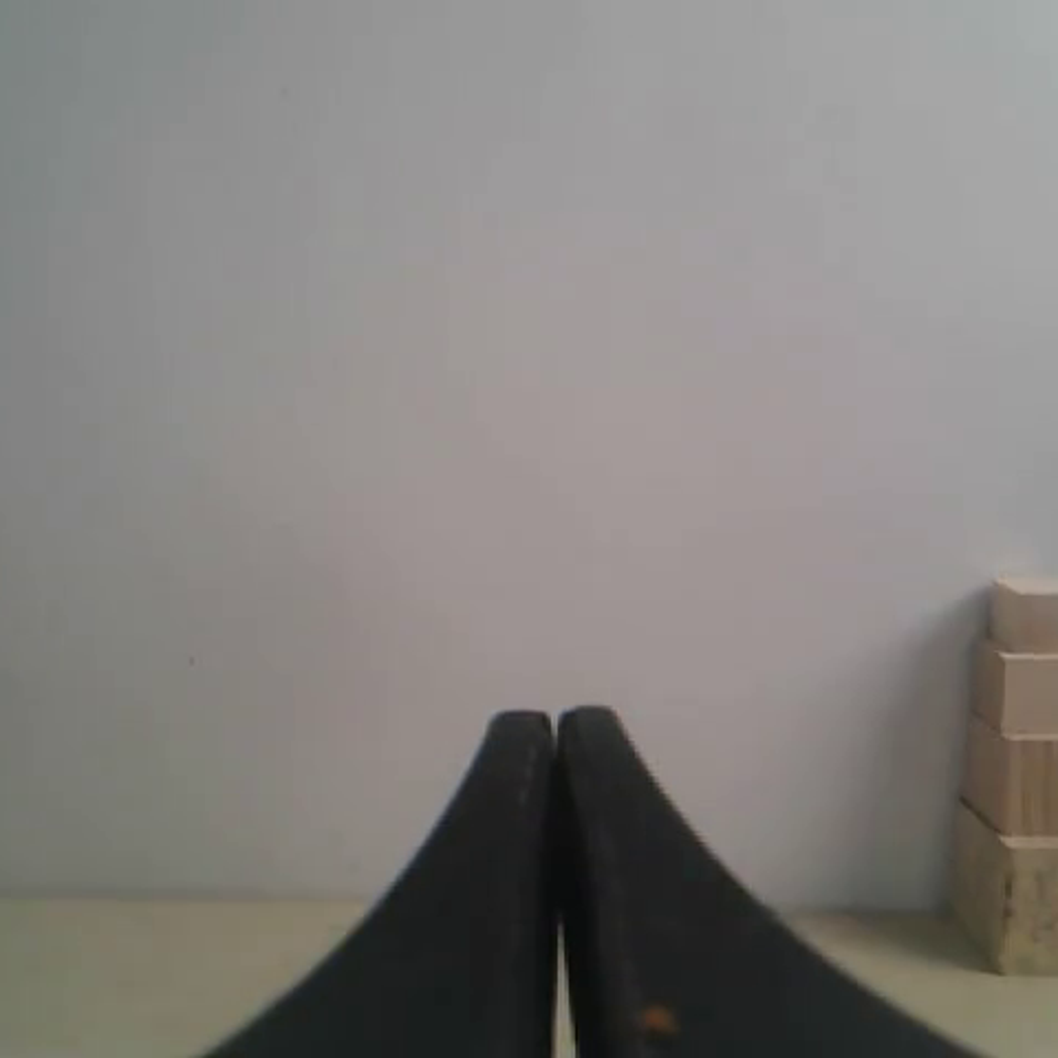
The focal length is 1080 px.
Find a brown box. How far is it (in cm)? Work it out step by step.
Location: (1048, 904)
Edge pixels: (1032, 972), (1049, 838)
Size in the image = √((1049 - 1032)² + (972 - 838)²) = 135 px
Real size ≈ 8.1 cm
Distance = focal length × real size / size in the image = 1080 × 8.1 / 135 = 64.8 cm
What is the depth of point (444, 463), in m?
0.673
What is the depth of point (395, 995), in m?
0.067
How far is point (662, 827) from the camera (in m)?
0.090
